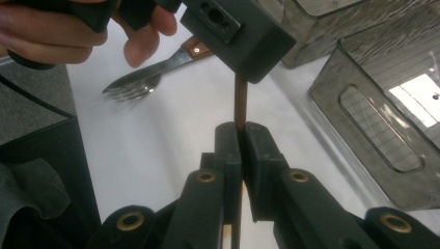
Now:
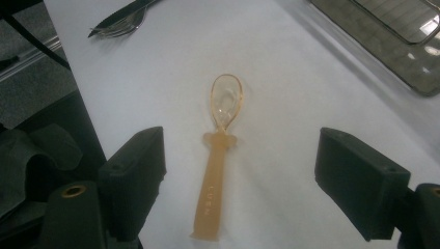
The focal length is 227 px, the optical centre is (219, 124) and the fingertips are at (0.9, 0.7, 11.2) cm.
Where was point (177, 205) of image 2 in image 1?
out of view
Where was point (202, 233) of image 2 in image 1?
out of view
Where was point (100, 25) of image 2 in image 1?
[114, 83]
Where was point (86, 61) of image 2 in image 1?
[96, 117]
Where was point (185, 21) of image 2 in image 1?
[198, 93]
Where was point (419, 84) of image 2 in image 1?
[396, 198]
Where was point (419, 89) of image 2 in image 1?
[397, 203]
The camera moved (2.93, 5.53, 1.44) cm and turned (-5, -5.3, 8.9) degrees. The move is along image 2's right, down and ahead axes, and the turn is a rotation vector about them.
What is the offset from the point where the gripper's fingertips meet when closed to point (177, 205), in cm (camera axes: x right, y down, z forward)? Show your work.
Match in image 1: out of view, so can't triangulate
Depth by eye ≈ 17.8 cm
Right of the camera = (x - centre x) · depth / focal length = (177 - 219) · 17.8 / 227 = -3.3 cm
Down from the camera = (y - centre y) · depth / focal length = (205 - 124) · 17.8 / 227 = 6.4 cm
From the fingertips = (right, down, depth) - fingertips = (-3.3, 6.4, 17.8) - (0.9, 0.7, 11.2) = (-4.2, 5.7, 6.6) cm
Between the fingers? no
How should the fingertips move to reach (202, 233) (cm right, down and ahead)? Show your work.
Match in image 1: out of view, so can't triangulate
Depth by eye ≈ 15.3 cm
Right of the camera = (x - centre x) · depth / focal length = (202 - 219) · 15.3 / 227 = -1.1 cm
Down from the camera = (y - centre y) · depth / focal length = (233 - 124) · 15.3 / 227 = 7.3 cm
From the fingertips = (right, down, depth) - fingertips = (-1.1, 7.3, 15.3) - (0.9, 0.7, 11.2) = (-2.0, 6.6, 4.1) cm
Between the fingers? no
